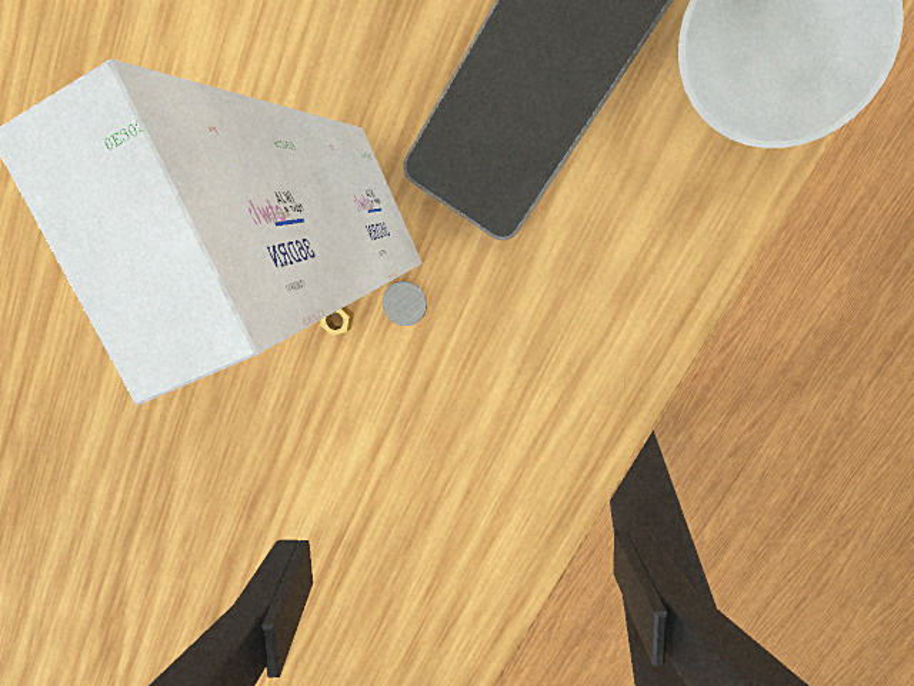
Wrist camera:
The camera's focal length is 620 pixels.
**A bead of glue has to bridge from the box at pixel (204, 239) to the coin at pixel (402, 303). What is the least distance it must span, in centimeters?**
0.4

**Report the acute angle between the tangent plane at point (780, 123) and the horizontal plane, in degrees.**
50

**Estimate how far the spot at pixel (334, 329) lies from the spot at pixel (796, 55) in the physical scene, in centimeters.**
26.9

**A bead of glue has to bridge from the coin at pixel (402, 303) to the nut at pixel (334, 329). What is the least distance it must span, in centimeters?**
1.9

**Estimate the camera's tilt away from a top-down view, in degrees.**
17

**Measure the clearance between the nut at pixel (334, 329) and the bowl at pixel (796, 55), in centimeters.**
20.5

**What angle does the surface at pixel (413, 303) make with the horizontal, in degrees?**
0

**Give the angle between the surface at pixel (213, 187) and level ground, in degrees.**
90

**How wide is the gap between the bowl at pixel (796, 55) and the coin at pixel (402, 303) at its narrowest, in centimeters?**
16.3

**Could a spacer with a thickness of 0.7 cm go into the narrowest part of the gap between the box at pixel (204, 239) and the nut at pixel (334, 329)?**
Yes.

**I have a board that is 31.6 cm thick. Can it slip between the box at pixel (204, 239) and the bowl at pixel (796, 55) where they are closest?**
No.

